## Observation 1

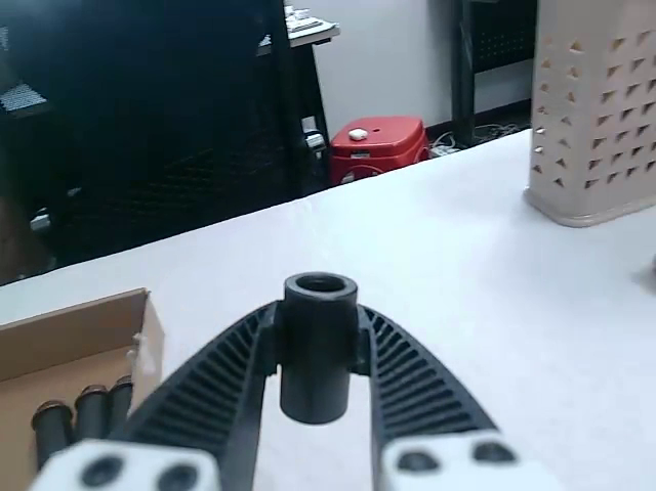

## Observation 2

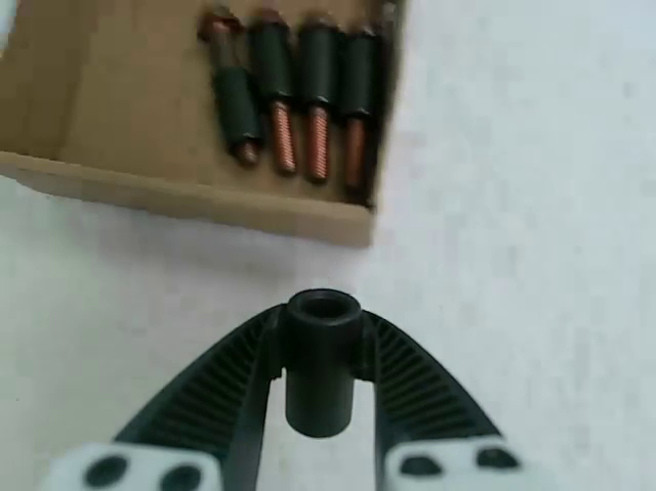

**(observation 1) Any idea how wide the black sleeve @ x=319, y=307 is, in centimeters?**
2.1 centimeters

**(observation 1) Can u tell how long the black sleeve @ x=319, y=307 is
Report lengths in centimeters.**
4.2 centimeters

